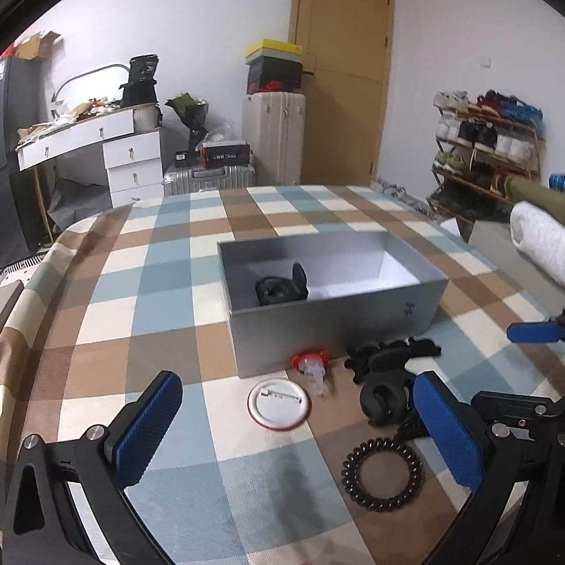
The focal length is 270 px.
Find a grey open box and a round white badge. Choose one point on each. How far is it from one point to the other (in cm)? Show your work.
Grey open box: pixel (341, 317), depth ≈ 18.8 cm
Round white badge: pixel (279, 403), depth ≈ 17.9 cm
Difference across the image ≈ 7.4 cm
Depth difference = 18.8 - 17.9 = 0.9 cm
Total distance = √(difference across the image² + depth difference²) = √(7.4² + 0.9²) = 7.5 cm
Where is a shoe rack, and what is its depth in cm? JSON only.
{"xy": [487, 145], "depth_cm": 97.2}
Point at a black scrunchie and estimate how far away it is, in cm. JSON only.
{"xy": [382, 401], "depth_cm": 16.4}
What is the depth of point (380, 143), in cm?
210.1
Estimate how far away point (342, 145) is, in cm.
200.5
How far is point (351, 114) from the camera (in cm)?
185.2
